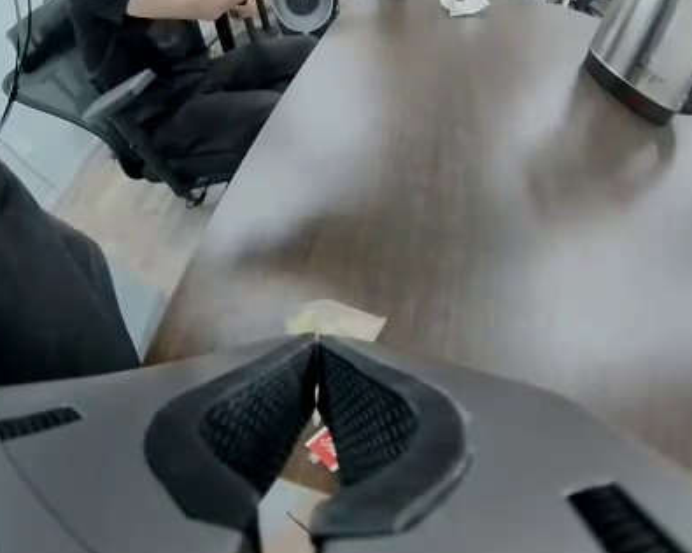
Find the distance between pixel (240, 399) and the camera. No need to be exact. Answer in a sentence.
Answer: Seen from the camera, pixel (240, 399) lies at a depth of 0.07 metres.
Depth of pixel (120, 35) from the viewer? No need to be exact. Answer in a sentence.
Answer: The distance from the camera to pixel (120, 35) is 0.29 metres.
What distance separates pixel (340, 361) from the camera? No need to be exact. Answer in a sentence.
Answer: From the viewpoint of this photo, pixel (340, 361) is 0.10 metres away.
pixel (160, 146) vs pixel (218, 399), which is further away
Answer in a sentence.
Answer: Checking pixel (160, 146) against pixel (218, 399), the farther from the camera turns out to be pixel (160, 146).
